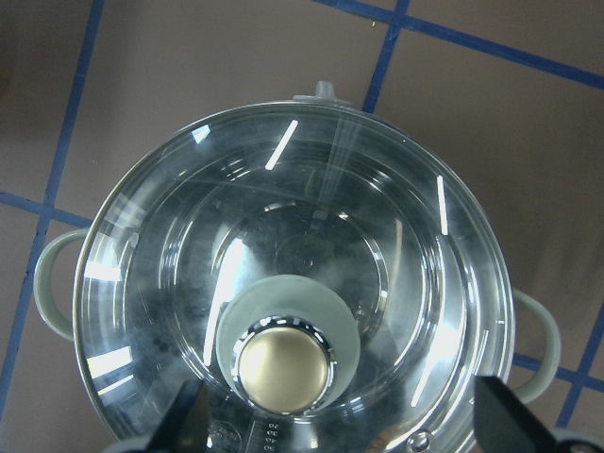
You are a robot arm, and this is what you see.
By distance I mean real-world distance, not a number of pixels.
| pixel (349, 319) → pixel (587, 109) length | 28.8cm |
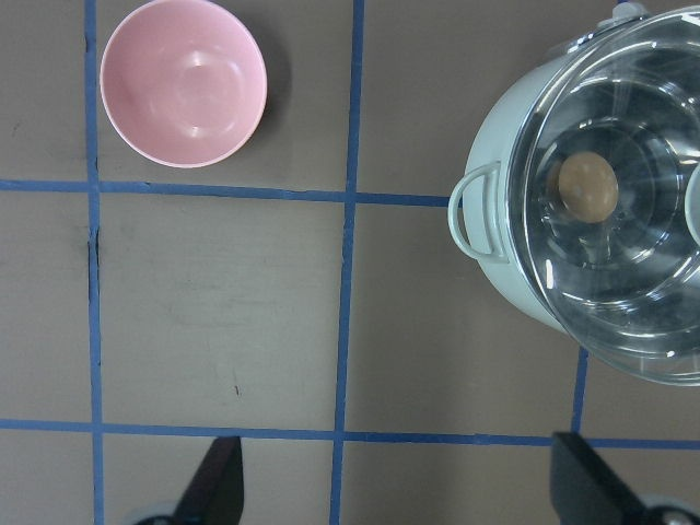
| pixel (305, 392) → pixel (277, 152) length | 23.4cm |
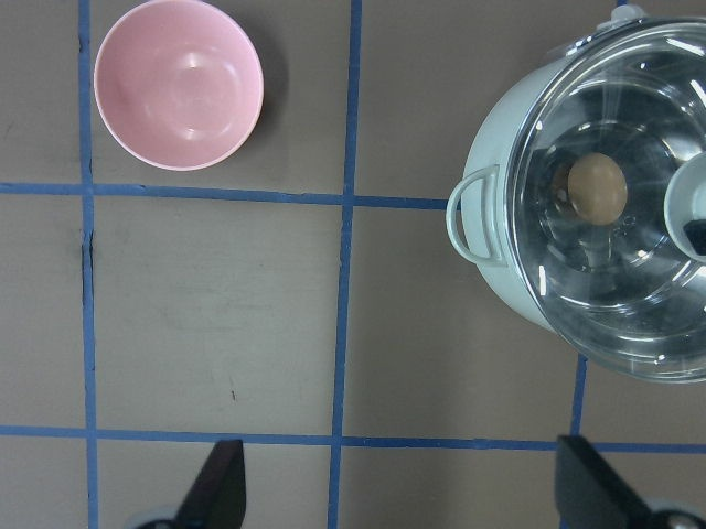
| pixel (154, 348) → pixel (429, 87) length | 35.7cm |
